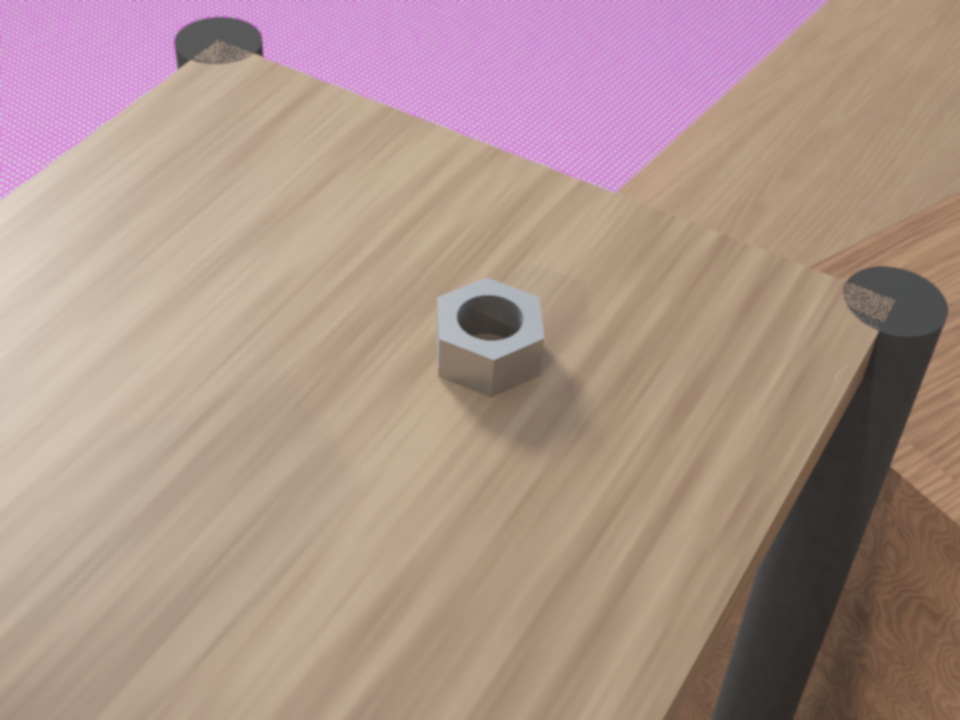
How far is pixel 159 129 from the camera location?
0.316 meters

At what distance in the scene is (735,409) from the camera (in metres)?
0.264

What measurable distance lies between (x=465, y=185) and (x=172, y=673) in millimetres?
131

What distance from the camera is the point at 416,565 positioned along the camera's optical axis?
0.771 ft

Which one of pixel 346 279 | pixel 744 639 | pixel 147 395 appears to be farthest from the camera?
pixel 744 639

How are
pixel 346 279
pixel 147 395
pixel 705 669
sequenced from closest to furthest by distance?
pixel 147 395, pixel 346 279, pixel 705 669

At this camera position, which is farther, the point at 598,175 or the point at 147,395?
the point at 598,175

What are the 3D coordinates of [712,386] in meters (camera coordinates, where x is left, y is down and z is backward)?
(-0.044, 0.005, -0.268)

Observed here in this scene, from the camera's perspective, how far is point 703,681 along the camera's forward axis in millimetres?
467

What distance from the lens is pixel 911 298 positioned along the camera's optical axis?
28.8cm

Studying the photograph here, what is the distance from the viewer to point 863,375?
0.290m

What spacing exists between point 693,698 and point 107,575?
291 mm

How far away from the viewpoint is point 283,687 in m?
0.218

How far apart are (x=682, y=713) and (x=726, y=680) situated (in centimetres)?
10.8

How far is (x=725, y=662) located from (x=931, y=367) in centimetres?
12.8

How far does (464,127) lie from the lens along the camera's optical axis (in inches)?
93.67

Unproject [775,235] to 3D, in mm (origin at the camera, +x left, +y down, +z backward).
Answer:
(-170, -71, -815)

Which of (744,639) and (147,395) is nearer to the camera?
(147,395)

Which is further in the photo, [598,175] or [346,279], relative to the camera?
[598,175]

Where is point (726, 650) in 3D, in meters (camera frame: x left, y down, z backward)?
(-0.078, 0.091, -0.447)

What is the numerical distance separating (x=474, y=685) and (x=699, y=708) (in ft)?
0.907

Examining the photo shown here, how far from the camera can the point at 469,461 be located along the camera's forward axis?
252 millimetres
